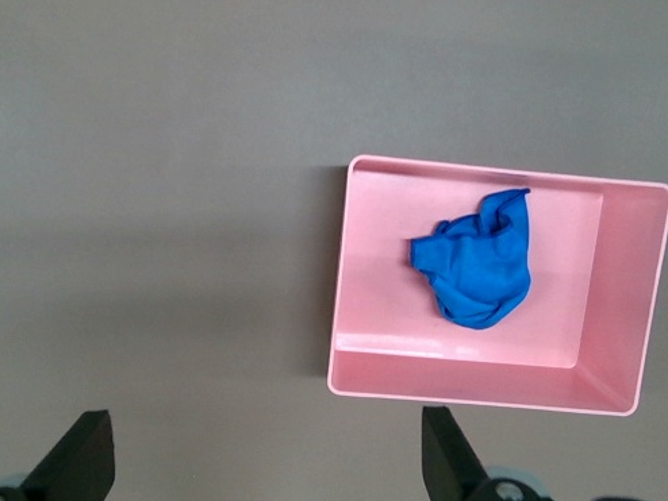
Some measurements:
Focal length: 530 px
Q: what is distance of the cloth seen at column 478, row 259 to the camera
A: 58.0 centimeters.
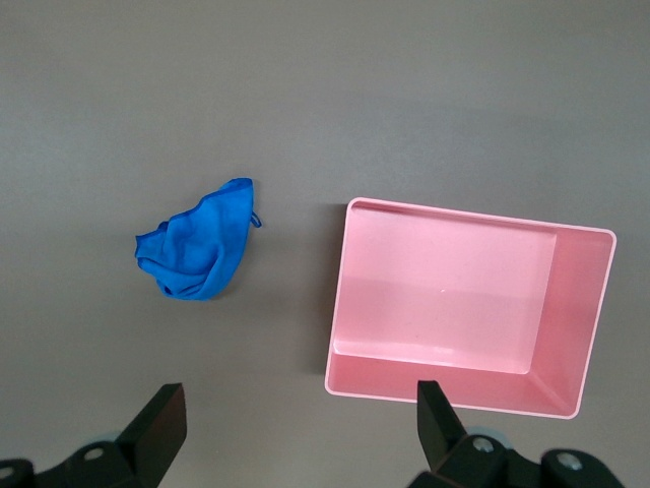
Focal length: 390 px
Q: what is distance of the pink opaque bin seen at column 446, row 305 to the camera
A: 56.9 centimeters.
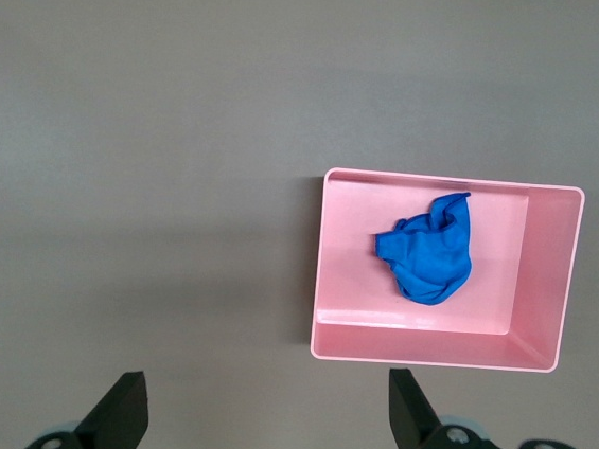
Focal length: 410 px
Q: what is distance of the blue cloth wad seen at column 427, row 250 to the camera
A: 56.1 centimeters.
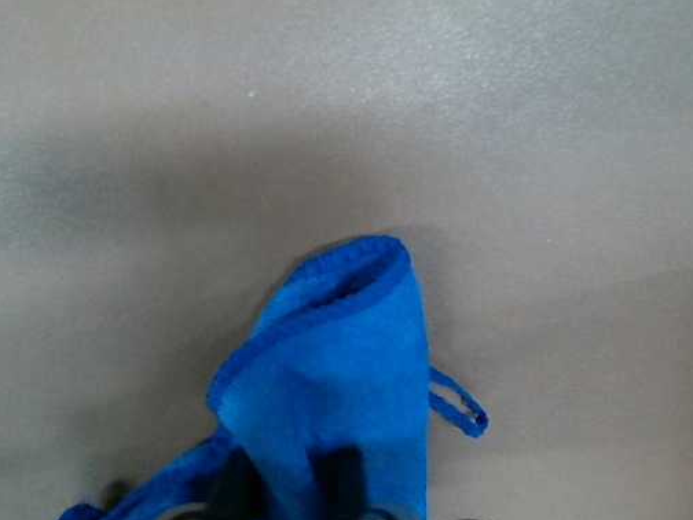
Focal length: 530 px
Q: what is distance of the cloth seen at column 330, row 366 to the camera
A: 13.1 centimeters.
